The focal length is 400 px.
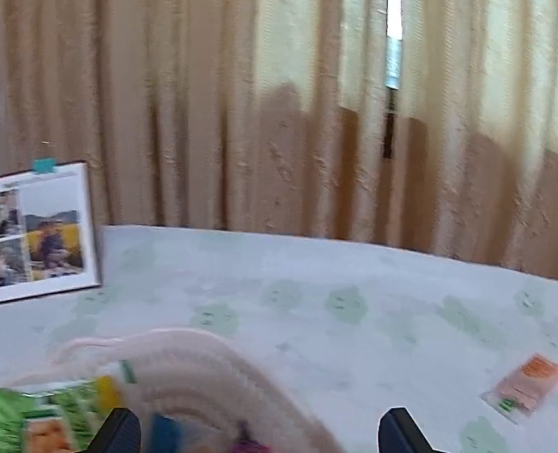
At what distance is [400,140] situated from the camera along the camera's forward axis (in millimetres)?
861

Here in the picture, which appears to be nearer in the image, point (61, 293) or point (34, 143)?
point (61, 293)

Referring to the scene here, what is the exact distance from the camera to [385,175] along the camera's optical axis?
0.905m

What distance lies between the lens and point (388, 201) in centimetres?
92.0

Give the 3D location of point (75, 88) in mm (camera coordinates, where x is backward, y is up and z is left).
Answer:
(-887, 380, 508)

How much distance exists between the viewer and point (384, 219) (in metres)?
0.941

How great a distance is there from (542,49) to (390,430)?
3.034 feet

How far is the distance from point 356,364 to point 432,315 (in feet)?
0.412

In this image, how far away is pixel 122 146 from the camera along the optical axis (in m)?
0.911

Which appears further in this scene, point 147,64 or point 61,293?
point 147,64

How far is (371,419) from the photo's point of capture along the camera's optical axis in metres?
0.256

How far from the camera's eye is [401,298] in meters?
0.414

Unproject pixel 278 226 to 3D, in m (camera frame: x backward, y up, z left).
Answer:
(-0.998, 0.000, 0.001)

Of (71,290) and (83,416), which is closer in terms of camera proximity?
(83,416)

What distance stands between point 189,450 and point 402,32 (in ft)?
2.815

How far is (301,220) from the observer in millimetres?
961

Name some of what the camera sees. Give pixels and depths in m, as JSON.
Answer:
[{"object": "green-yellow snack bag", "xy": [30, 438], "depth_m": 0.137}]

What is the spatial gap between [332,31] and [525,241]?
0.663 m
